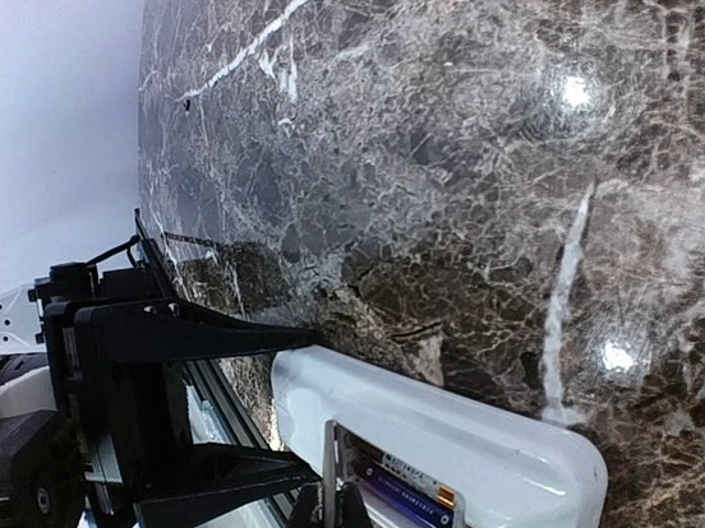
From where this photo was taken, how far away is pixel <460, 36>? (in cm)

Somewhere near 9.2 cm.

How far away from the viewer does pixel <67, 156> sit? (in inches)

Roughly 20.8 in from the viewpoint.

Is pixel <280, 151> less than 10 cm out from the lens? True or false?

False.

